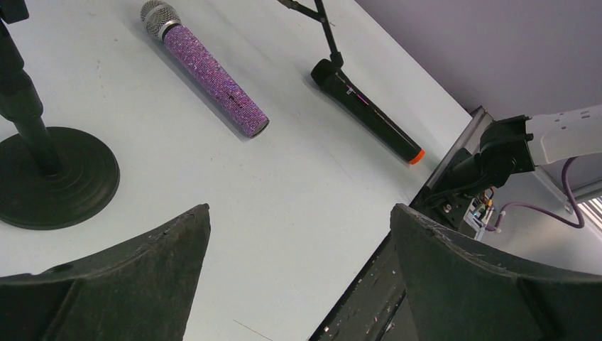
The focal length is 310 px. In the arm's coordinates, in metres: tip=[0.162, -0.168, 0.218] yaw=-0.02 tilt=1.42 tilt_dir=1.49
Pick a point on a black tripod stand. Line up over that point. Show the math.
Black tripod stand: pixel (59, 168)
Going straight down, the gripper lands at: (219, 286)
Offset right in the image ≈ -0.171 m
Offset up in the image ≈ 0.092 m
Image right, in the arm's axes = (cos(yaw), sin(yaw)) = (cos(-0.02), sin(-0.02)) = (1.000, -0.020)
Image up, in the arm's axes = (-sin(yaw), cos(yaw)) = (0.020, 1.000)
Move = offset right · image right + offset up · image up = -0.171 · (1.000, -0.020) + 0.092 · (0.020, 1.000) = (-0.169, 0.095) m
Target = tip + move = (0.162, -0.168) + (-0.169, 0.095) = (-0.007, -0.073) m
Distance to move = √((-0.169)² + 0.095²) = 0.194 m
Lined up before the move (within 0.02 m)? 0.194 ≥ 0.02, so no
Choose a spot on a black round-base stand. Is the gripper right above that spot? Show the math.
Black round-base stand: pixel (47, 202)
Going straight down, the gripper lands at: (219, 286)
Offset right in the image ≈ -0.171 m
Offset up in the image ≈ 0.060 m
Image right, in the arm's axes = (cos(yaw), sin(yaw)) = (cos(-0.02), sin(-0.02)) = (1.000, -0.020)
Image up, in the arm's axes = (-sin(yaw), cos(yaw)) = (0.020, 1.000)
Move = offset right · image right + offset up · image up = -0.171 · (1.000, -0.020) + 0.060 · (0.020, 1.000) = (-0.170, 0.063) m
Target = tip + move = (0.162, -0.168) + (-0.170, 0.063) = (-0.008, -0.105) m
Distance to move = √((-0.170)² + 0.063²) = 0.181 m
Lined up (within 0.02 m)? 0.181 ≥ 0.02, so no
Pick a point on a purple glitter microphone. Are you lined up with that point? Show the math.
Purple glitter microphone: pixel (160, 17)
Going straight down, the gripper lands at: (219, 286)
Offset right in the image ≈ -0.136 m
Offset up in the image ≈ 0.336 m
Image right, in the arm's axes = (cos(yaw), sin(yaw)) = (cos(-0.02), sin(-0.02)) = (1.000, -0.020)
Image up, in the arm's axes = (-sin(yaw), cos(yaw)) = (0.020, 1.000)
Move = offset right · image right + offset up · image up = -0.136 · (1.000, -0.020) + 0.336 · (0.020, 1.000) = (-0.129, 0.339) m
Target = tip + move = (0.162, -0.168) + (-0.129, 0.339) = (0.033, 0.171) m
Distance to move = √((-0.129)² + 0.339²) = 0.363 m
Lined up (within 0.02 m)? 0.363 ≥ 0.02, so no
